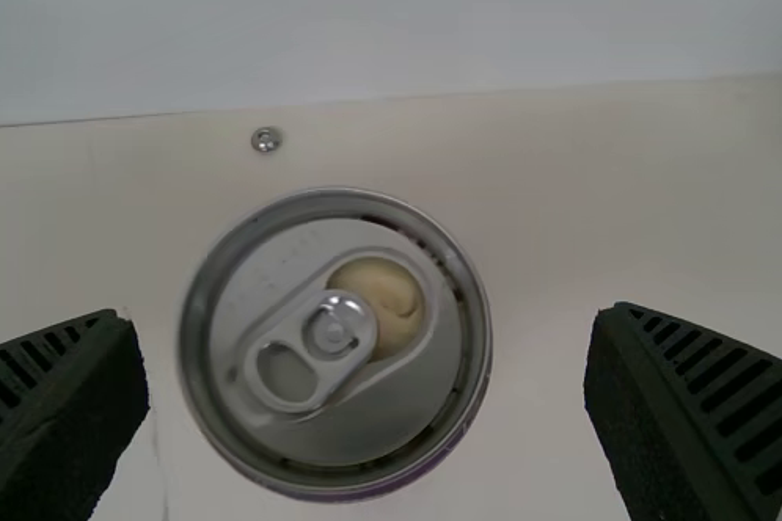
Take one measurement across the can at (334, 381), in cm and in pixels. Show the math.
Actual size ≈ 5.5 cm
Opposite edges: (334, 189), (334, 501)
Size in pixels = 501 - 189 = 312 px
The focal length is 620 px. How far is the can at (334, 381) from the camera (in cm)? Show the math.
Depth = focal length * actual size / size in pixels = 620 * 5.5 / 312 = 10.9 cm
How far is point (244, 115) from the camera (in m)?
0.288
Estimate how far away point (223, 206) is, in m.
0.274
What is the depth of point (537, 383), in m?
0.254
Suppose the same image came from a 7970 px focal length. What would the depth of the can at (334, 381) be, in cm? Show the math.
Depth = focal length * actual size / size in pixels = 7970 * 5.5 / 312 = 140.5 cm
